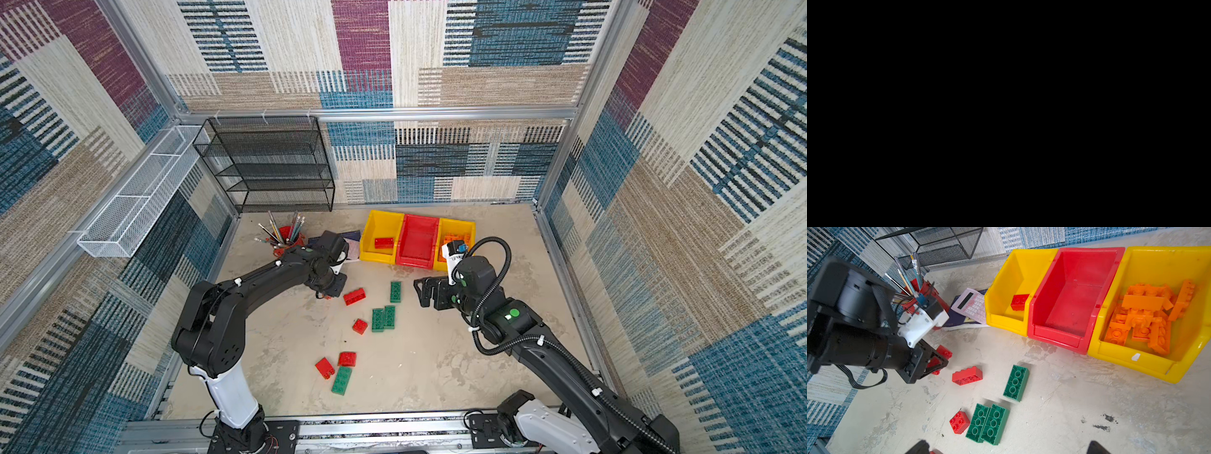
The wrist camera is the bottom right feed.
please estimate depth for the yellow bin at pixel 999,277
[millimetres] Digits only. 379
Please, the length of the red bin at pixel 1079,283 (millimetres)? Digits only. 183
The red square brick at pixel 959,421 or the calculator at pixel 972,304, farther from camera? calculator
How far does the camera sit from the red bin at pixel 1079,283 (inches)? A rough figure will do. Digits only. 15
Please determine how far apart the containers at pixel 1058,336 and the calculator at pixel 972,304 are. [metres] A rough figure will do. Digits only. 0.27
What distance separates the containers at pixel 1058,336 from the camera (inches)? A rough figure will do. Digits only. 12
